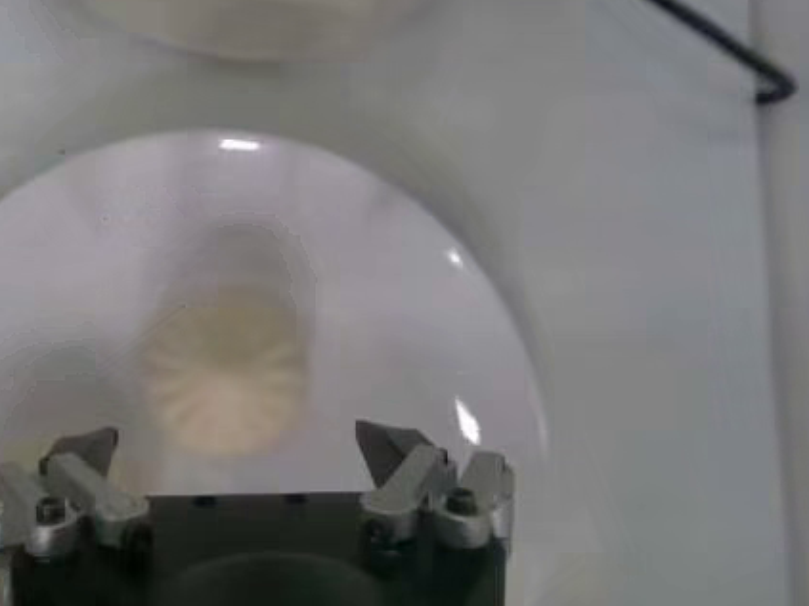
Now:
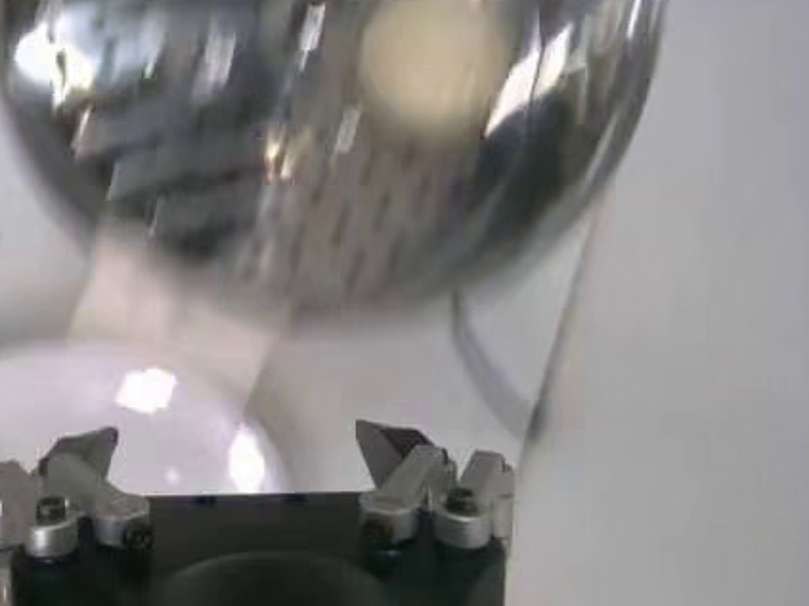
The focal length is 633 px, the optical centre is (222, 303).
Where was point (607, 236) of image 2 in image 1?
out of view
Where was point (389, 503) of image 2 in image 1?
on the gripper
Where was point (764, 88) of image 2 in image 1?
out of view
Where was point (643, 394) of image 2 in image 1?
out of view
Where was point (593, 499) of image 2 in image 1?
out of view
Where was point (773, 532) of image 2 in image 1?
out of view
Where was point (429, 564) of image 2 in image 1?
on the gripper
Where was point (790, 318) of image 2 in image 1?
out of view
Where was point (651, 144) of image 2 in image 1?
out of view
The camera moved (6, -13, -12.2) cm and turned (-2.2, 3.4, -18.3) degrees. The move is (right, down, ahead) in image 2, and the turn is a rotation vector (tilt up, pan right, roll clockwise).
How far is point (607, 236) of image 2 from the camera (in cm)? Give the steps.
Match in image 1: out of view, so can't triangulate
Depth ≈ 52.0 cm
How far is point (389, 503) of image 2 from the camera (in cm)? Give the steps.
Match in image 1: it moves with the camera, so can't triangulate
Depth ≈ 15.2 cm
